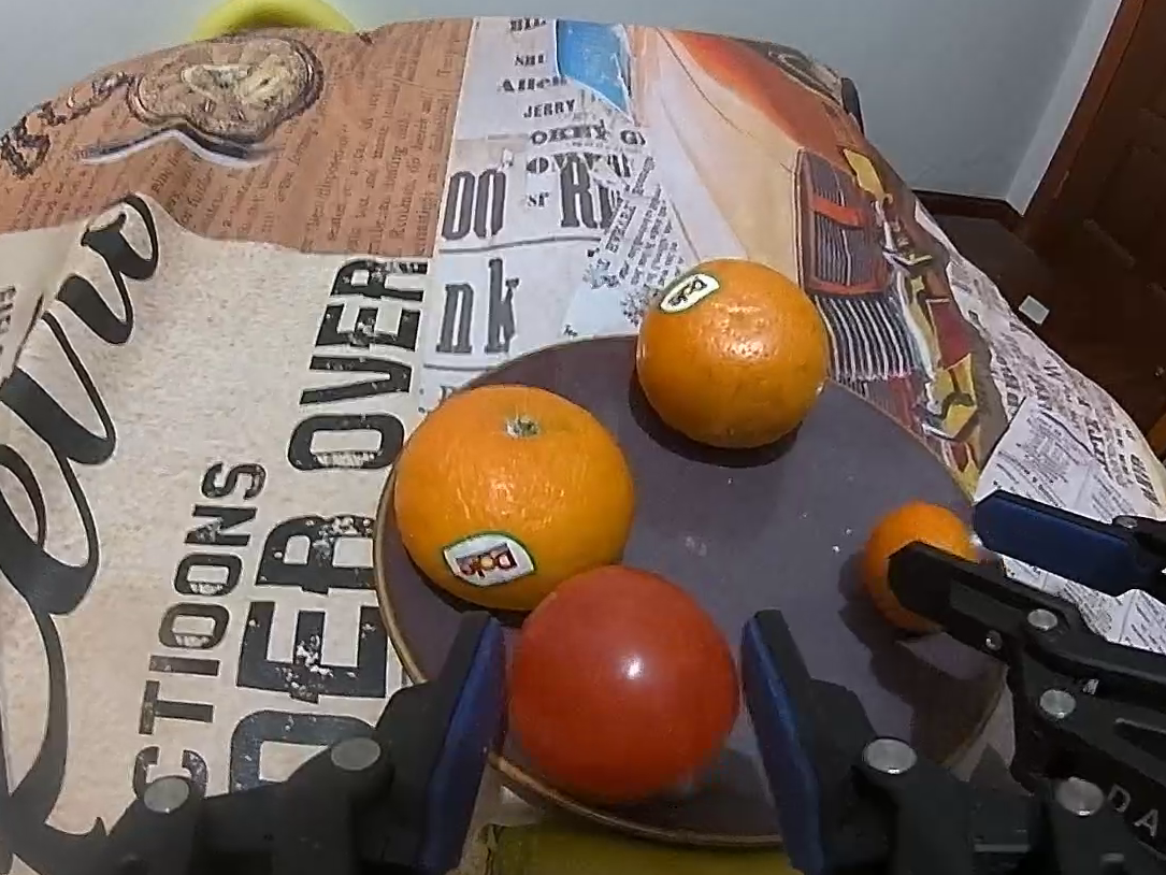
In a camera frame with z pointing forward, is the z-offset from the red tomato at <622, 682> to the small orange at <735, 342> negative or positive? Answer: Positive.
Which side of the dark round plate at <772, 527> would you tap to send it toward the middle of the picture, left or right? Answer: Right.
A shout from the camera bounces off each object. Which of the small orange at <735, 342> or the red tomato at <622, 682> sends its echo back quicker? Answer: The red tomato.
